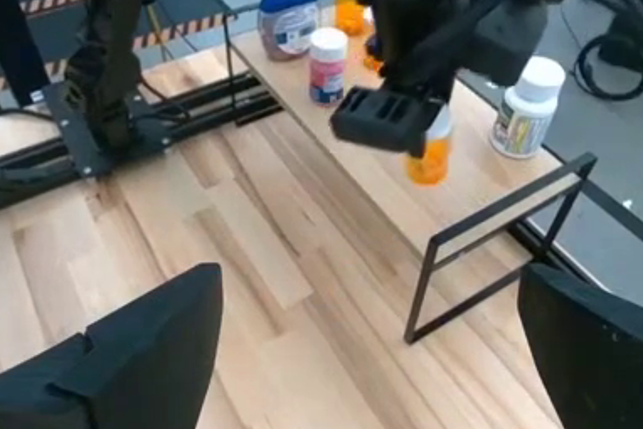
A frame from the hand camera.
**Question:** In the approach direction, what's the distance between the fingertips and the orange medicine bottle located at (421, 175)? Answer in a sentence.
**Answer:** Ignoring sideways offset, the orange medicine bottle located at (421, 175) is ahead of the fingertips along the approach axis by 38.6 cm.

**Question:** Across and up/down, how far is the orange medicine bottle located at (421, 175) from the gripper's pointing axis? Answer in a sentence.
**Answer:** The in-plane displacement from the gripper axis to the orange medicine bottle located at (421, 175) amounts to 7.7 cm right and 11.1 cm down.

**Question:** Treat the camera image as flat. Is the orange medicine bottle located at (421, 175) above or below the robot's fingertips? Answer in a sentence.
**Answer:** In the camera image, the orange medicine bottle located at (421, 175) is above the robot's fingertips.

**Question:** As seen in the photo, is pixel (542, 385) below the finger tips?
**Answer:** Yes.

